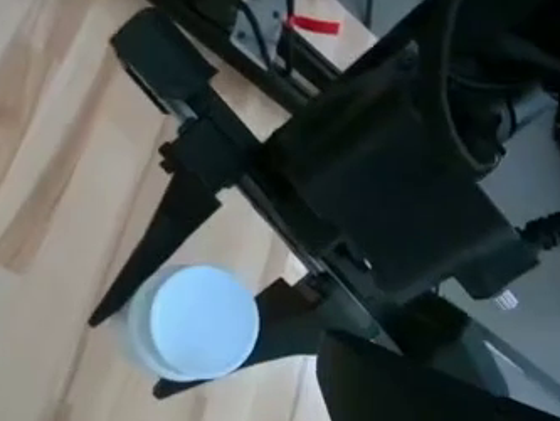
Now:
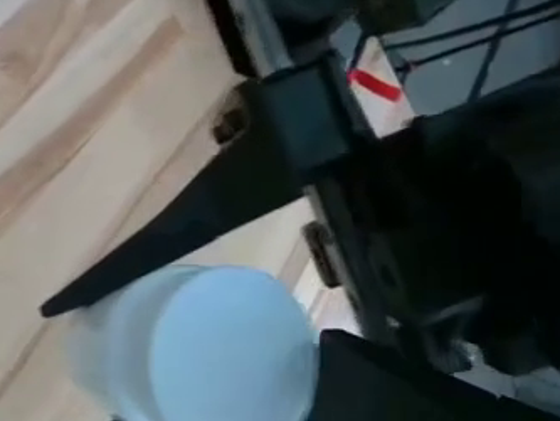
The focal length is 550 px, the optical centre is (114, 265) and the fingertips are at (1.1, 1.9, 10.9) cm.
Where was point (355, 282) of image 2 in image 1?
[289, 229]
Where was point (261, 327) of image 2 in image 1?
[219, 300]
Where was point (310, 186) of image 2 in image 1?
[234, 185]
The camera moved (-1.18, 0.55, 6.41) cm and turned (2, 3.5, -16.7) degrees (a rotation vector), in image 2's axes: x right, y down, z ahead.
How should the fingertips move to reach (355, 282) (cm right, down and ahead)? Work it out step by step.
Same point in image 1: (289, 229)
Lens distortion: small
Without the rotation = (289, 229) rotated by (-2, -3.5, 16.7) degrees = (253, 294)
Parallax in x = 253 - 355 = -102 px
Pixels from centre = 253 - 114 = 139 px
Depth = (focal length × move right - pixels from centre × move ahead) / parallax = (550 × (-1.18) - 139 × 6.41) / (-102) = (-649 - 890.99) / (-102) = -1539.99 / (-102) = 15.1 cm
Right of the camera = (x - centre x) × depth / focal length = (355 - 114) × 15.1 / 550 = 6.6 cm
Down from the camera = (y - centre y) × depth / focal length = (282 - 265) × 15.1 / 550 = 0.5 cm
From the fingertips = (right, down, depth) - fingertips = (6.6, 0.5, 15.1) - (1.1, 1.9, 10.9) = (5.5, -1.4, 4.2) cm
Between the fingers? no
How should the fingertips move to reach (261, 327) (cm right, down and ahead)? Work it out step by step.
Same point in image 1: (219, 300)
Lens distortion: small
Without the rotation = (219, 300) rotated by (-2, -3.5, 16.7) degrees = (168, 342)
Parallax in x = 168 - 261 = -93 px
Pixels from centre = 168 - 114 = 54 px
Depth = (focal length × move right - pixels from centre × move ahead) / parallax = (550 × (-1.18) - 54 × 6.41) / (-93) = (-649 - 346.14) / (-93) = -995.14 / (-93) = 10.7 cm
Right of the camera = (x - centre x) × depth / focal length = (261 - 114) × 10.7 / 550 = 2.9 cm
Down from the camera = (y - centre y) × depth / focal length = (327 - 265) × 10.7 / 550 = 1.2 cm
From the fingertips = (right, down, depth) - fingertips = (2.9, 1.2, 10.7) - (1.1, 1.9, 10.9) = (1.8, -0.7, -0.2) cm
Between the fingers? yes
